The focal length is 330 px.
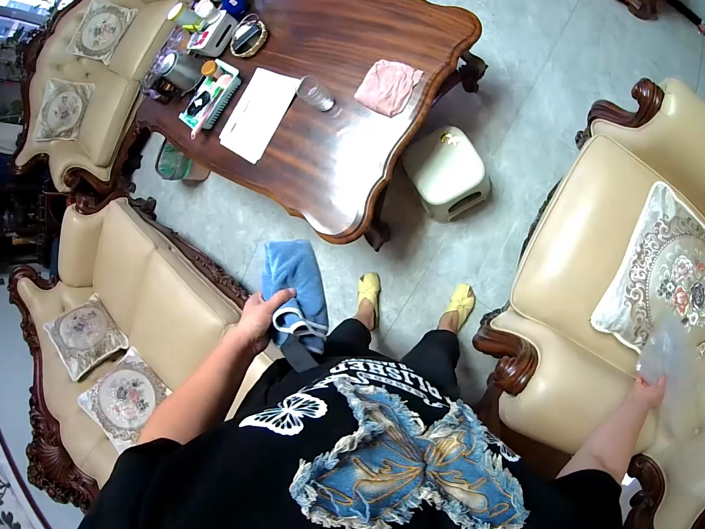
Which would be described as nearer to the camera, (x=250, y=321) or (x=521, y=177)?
(x=250, y=321)

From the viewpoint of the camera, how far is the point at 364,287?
1.387 metres

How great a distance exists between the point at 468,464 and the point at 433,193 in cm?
92.0

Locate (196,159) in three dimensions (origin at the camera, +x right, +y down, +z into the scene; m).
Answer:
(-0.636, -0.425, 1.172)

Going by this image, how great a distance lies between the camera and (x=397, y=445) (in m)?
0.205

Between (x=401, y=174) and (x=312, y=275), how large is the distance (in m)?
0.818

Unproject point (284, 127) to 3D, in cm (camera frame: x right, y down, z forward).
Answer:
(-22.6, -44.2, 98.5)

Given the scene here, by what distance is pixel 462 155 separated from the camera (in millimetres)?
990

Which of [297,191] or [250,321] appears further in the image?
[297,191]

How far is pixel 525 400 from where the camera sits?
2.037 ft

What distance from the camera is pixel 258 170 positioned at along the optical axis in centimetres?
102.7

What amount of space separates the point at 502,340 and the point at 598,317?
0.996 ft

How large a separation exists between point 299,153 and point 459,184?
0.509 m

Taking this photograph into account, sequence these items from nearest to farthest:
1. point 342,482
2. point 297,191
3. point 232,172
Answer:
point 342,482, point 297,191, point 232,172

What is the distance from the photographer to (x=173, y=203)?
1.865m

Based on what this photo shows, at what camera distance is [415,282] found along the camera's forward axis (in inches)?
54.12

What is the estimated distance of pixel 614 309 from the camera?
0.642 m

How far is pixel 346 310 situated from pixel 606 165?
117.8 cm

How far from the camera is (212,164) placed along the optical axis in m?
1.136

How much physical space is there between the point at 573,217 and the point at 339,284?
1.050 metres

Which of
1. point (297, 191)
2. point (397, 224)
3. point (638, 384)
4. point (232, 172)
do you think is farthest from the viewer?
point (397, 224)

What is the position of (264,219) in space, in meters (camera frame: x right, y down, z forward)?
(-0.447, -0.230, 1.618)
